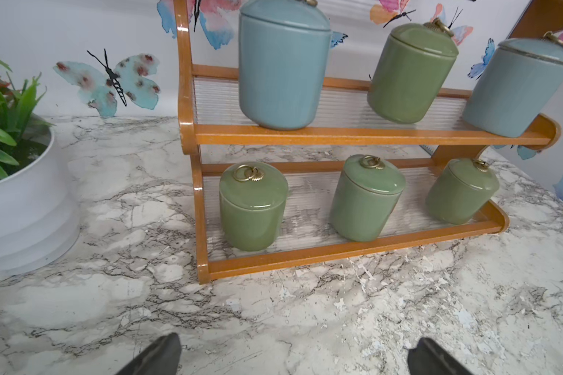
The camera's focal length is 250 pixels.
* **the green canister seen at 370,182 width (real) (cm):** 7.3
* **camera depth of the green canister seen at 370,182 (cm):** 28.6
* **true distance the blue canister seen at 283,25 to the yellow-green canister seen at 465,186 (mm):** 327
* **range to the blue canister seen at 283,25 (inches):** 6.7
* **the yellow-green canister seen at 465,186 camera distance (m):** 0.353
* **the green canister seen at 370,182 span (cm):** 10.4
